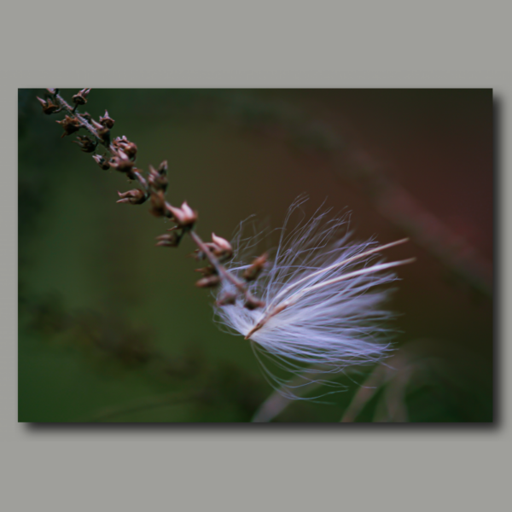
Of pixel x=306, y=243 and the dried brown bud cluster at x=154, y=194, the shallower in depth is the dried brown bud cluster at x=154, y=194.
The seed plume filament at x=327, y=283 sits 0.100 m from the camera.
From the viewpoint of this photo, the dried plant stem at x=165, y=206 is 0.094 m away.
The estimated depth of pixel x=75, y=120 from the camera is 0.104 m.
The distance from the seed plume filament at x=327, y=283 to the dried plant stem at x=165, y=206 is 0.034 m.
